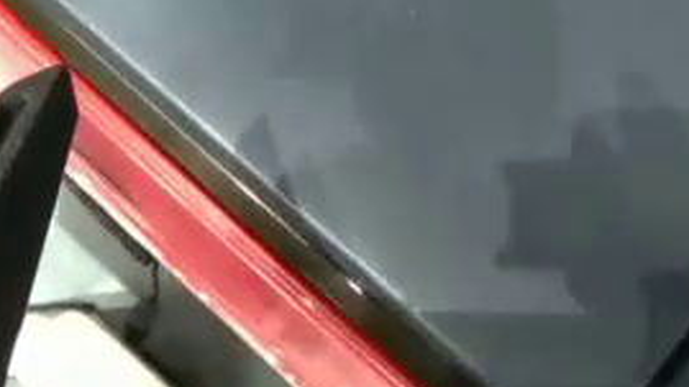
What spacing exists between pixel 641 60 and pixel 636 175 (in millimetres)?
30

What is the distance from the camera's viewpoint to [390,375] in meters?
0.192

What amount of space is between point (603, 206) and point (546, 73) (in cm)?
3.6

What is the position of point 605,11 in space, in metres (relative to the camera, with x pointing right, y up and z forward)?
(0.067, 0.047, 0.211)

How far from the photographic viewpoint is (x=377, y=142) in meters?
0.203

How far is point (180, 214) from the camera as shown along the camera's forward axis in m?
0.214

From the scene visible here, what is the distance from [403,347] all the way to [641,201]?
6.6 centimetres

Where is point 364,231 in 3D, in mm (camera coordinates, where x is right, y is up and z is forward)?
(5, -9, 196)

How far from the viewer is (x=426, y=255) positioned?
0.195 m

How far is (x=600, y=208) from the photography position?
19.8 cm

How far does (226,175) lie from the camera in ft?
0.661

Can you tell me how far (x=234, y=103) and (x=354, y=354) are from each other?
0.218 feet

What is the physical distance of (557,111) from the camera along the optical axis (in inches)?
8.05

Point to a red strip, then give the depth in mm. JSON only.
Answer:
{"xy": [167, 198], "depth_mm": 213}

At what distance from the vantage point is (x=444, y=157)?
20.2 cm
